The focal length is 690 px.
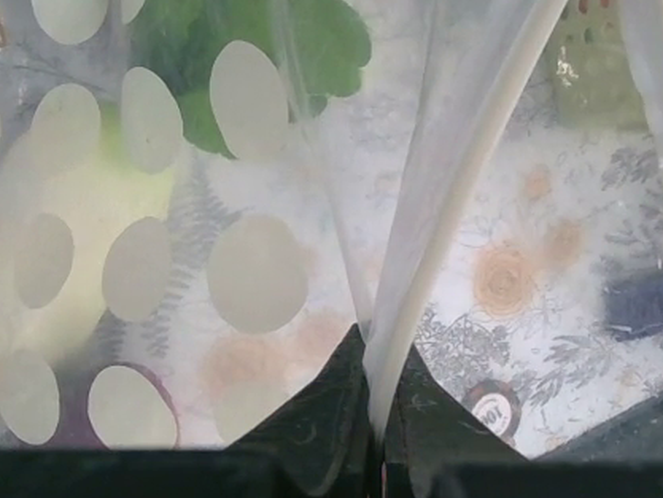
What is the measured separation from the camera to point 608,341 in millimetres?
394

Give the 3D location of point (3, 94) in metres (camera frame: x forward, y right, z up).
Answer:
(0.252, -0.115, 0.055)

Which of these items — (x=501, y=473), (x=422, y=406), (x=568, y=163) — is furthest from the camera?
(x=568, y=163)

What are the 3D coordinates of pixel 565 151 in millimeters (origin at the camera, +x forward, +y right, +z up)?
(371, 130, 54)

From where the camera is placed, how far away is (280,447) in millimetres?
82

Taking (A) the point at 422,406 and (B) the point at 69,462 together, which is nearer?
(B) the point at 69,462

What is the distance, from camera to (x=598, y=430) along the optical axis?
0.399 m

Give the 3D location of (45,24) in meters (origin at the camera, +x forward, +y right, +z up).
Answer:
(0.243, -0.098, 0.077)

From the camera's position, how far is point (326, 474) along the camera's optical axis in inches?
2.78

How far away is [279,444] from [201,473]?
0.165 ft

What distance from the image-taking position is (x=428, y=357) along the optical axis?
0.354 metres

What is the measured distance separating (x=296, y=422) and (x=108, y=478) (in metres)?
0.058

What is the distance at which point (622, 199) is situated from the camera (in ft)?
1.270

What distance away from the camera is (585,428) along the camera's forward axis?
395 mm

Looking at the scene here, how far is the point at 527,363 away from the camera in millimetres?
376

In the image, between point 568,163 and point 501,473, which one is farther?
point 568,163

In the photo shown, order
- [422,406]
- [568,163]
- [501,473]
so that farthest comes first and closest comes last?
[568,163] > [422,406] > [501,473]

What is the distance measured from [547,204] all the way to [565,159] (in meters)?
0.027

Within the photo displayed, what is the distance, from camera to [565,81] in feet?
1.200

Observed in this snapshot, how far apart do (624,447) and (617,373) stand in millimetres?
49

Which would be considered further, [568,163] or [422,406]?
[568,163]

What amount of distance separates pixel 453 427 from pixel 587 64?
0.326 m

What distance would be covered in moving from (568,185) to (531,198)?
0.026 metres
